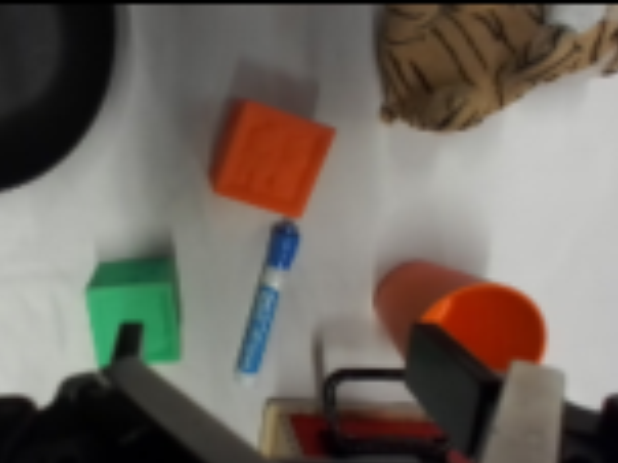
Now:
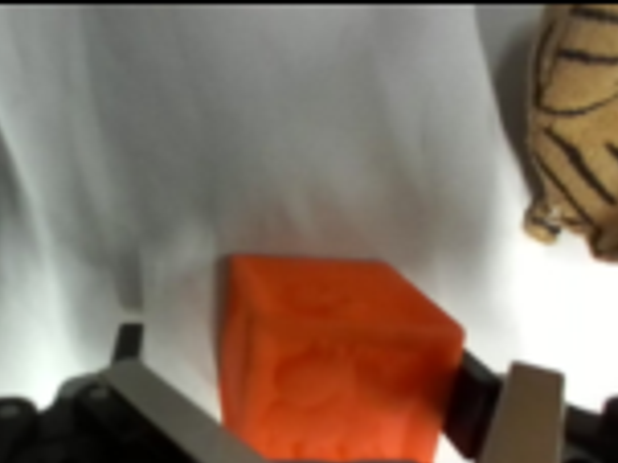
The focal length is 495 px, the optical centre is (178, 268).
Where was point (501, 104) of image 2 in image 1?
[376, 43]
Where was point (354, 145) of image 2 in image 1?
[303, 48]
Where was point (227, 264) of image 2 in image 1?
[228, 100]
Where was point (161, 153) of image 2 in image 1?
[208, 30]
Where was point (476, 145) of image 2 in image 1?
[362, 62]
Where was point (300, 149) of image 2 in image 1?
[277, 44]
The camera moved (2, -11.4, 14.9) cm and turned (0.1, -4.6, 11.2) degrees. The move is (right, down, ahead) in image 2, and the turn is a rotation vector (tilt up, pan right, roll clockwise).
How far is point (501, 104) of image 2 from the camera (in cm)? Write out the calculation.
In image 1: (376, 43)
Lens distortion: small
Corrected for the turn = (376, 43) rotated by (-0.1, 4.6, -11.2) degrees = (373, -2)
Shift in x = 373 − 501 = -128 px
Pixels from centre = 373 − 178 = 195 px
Depth = (focal length × move right − pixels from centre × move ahead) ÷ shift = (495 × 2 − 195 × 14.9) ÷ (-128) = (990 − 2905.5) ÷ (-128) = -1915.5 ÷ (-128) = 15.0 cm
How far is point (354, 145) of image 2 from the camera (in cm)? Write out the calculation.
In image 1: (303, 48)
Lens distortion: small
Corrected for the turn = (303, 48) rotated by (-0.1, 4.6, -11.2) degrees = (299, 20)
Shift in y = 20 − 145 = -125 px
Pixels from centre = 20 − 268 = -248 px
Depth = (focal length × move down − pixels from centre × move ahead) ÷ shift = (495 × (-11.4) − (-248) × 14.9) ÷ (-125) = (-5643 − (-3695.2)) ÷ (-125) = -1947.8 ÷ (-125) = 15.6 cm
